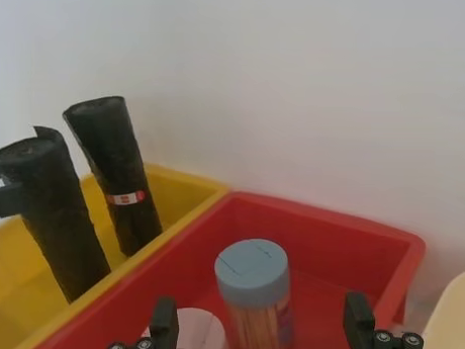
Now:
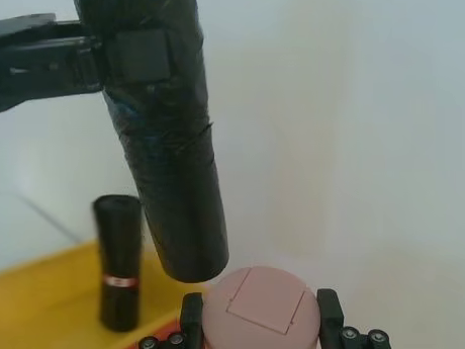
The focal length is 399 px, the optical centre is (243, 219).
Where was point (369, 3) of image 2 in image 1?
out of view
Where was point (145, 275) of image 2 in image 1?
[158, 193]
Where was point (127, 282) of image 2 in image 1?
[136, 197]
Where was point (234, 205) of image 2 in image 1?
[226, 64]
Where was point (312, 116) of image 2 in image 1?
out of view
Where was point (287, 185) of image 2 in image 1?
[280, 2]
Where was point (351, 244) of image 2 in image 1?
[380, 42]
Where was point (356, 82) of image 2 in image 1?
out of view
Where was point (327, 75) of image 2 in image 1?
out of view
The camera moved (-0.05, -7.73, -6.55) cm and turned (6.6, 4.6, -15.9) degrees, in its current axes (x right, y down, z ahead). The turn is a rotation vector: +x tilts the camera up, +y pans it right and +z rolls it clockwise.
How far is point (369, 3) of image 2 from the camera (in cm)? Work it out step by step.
Same point in image 1: out of view, so can't triangulate
Depth by eye ~ 27.3 cm
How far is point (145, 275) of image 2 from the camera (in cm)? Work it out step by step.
Same point in image 1: (158, 193)
Lens distortion: small
Without the rotation = (158, 193) rotated by (-6.6, -4.6, 15.9) degrees = (129, 211)
Disparity in y = 211 - 275 = -64 px
Pixels from centre = 211 - 219 = -8 px
Depth = (focal length * move down - pixels from centre * move ahead) / disparity = (399 * (-7.73) - (-8) * (-6.55)) / (-64) = (-3084.27 - 52.4) / (-64) = -3136.67 / (-64) = 49.0 cm
